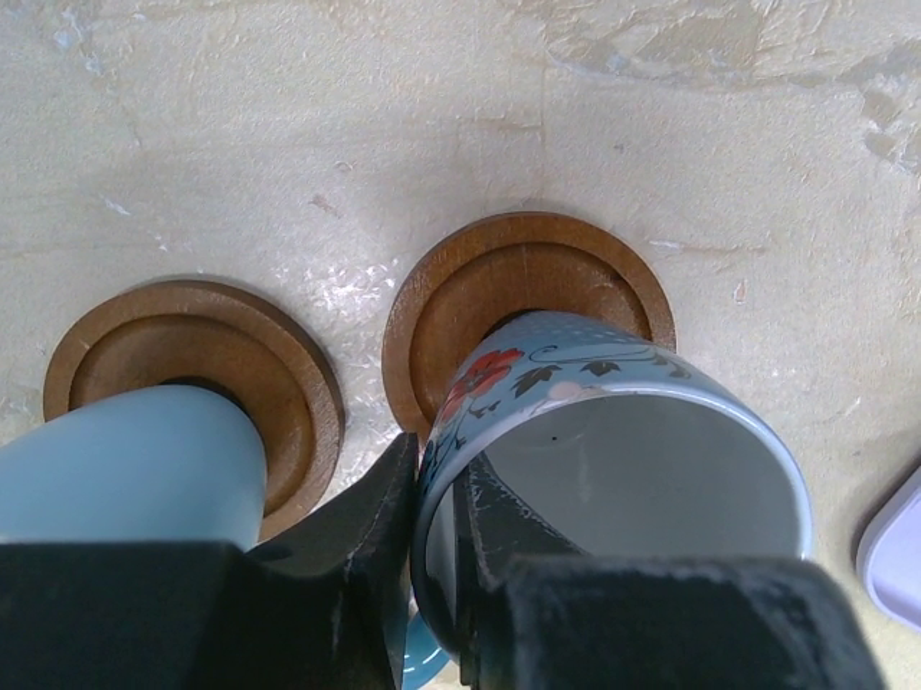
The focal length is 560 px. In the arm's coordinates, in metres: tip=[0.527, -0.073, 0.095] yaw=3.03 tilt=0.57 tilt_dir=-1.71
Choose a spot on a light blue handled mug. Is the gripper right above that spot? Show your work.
Light blue handled mug: at (625, 446)
Where the gripper would land: (436, 443)
Gap right in the image ≈ 0.061 m
Gap up in the image ≈ -0.015 m
Image right, in the arm's axes = (cos(yaw), sin(yaw)) = (cos(3.03), sin(3.03)) = (-0.994, 0.111)
Image up, in the arm's axes = (-sin(yaw), cos(yaw)) = (-0.111, -0.994)
Move = gap right * image right + gap up * image up = 0.061 * (-0.994, 0.111) + (-0.015) * (-0.111, -0.994) = (-0.059, 0.022) m
Goal = tip + move = (0.527, -0.073) + (-0.059, 0.022) = (0.468, -0.051) m
Length of the move = sqrt((-0.059)^2 + 0.022^2) = 0.063 m
Lined up (within 0.02 m)? 0.063 >= 0.02, so no
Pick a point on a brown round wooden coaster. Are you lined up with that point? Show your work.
Brown round wooden coaster: at (216, 337)
Where the gripper would land: (436, 443)
Gap right in the image ≈ -0.081 m
Gap up in the image ≈ 0.014 m
Image right, in the arm's axes = (cos(yaw), sin(yaw)) = (cos(3.03), sin(3.03)) = (-0.994, 0.111)
Image up, in the arm's axes = (-sin(yaw), cos(yaw)) = (-0.111, -0.994)
Move = gap right * image right + gap up * image up = -0.081 * (-0.994, 0.111) + 0.014 * (-0.111, -0.994) = (0.079, -0.023) m
Goal = tip + move = (0.527, -0.073) + (0.079, -0.023) = (0.606, -0.096) m
Length of the move = sqrt(0.079^2 + (-0.023)^2) = 0.082 m
Lined up (within 0.02 m)? 0.082 >= 0.02, so no
